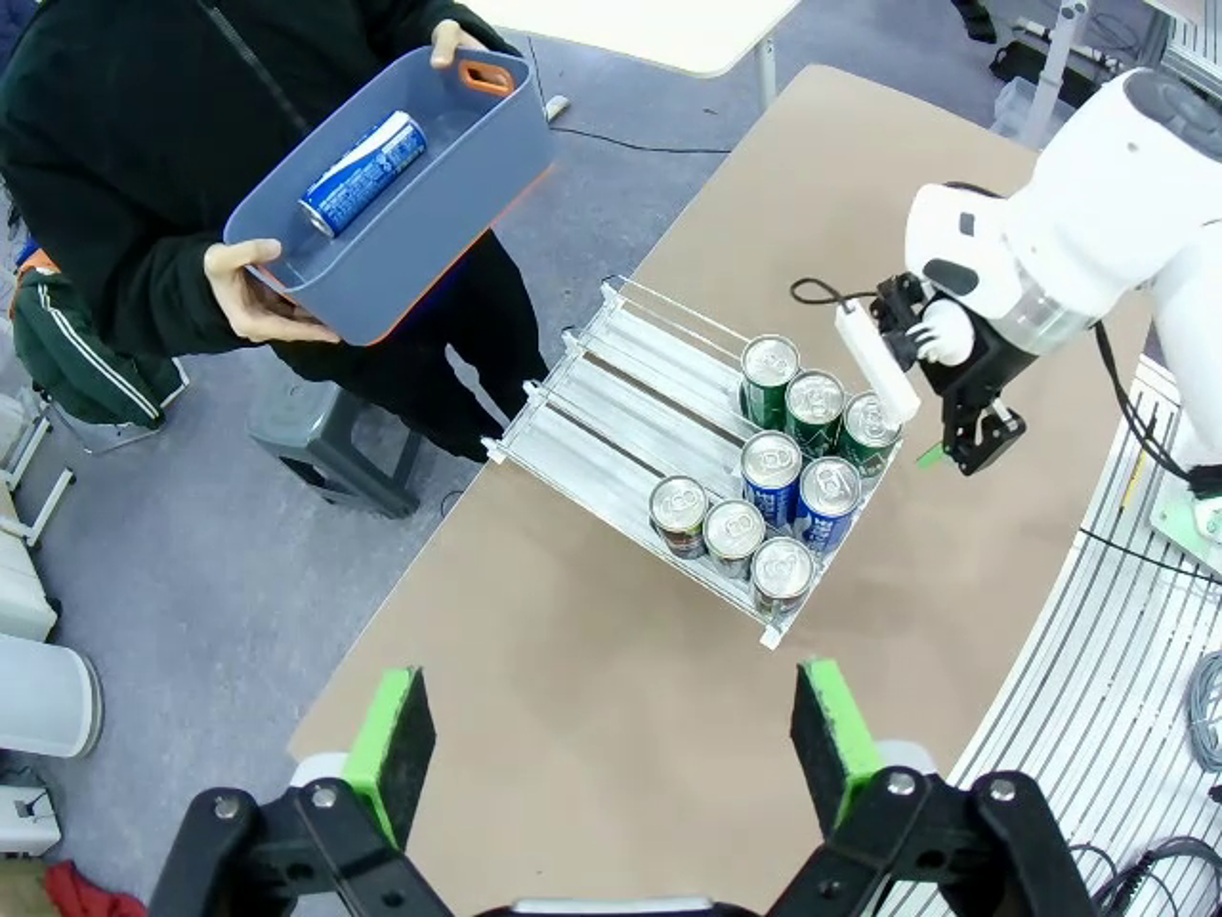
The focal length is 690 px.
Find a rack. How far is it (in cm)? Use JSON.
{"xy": [634, 409], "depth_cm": 75.1}
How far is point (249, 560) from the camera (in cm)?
182.8
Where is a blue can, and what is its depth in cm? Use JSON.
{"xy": [770, 453], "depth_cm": 56.1}
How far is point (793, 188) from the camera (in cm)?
81.3
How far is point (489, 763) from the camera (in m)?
0.657
